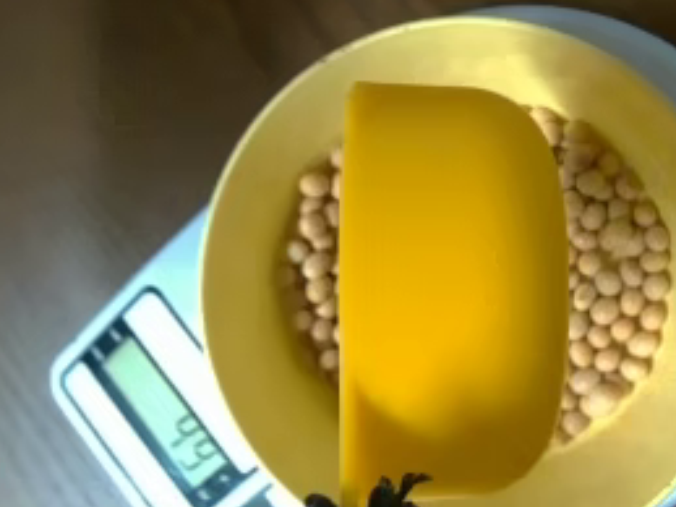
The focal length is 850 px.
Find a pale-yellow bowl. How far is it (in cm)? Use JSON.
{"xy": [596, 484], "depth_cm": 19.2}
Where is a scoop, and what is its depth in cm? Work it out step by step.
Pixel: (452, 252)
Opposite edges: (454, 87), (454, 495)
Size in the image = 495 - 87 = 408 px
True size ~ 6.1 cm
Distance = focal length * true size / size in the image = 850 * 6.1 / 408 = 12.7 cm
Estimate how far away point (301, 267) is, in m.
0.219
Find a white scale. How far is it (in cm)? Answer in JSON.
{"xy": [134, 385], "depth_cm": 28.1}
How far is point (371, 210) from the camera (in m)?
0.119
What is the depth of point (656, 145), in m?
0.182
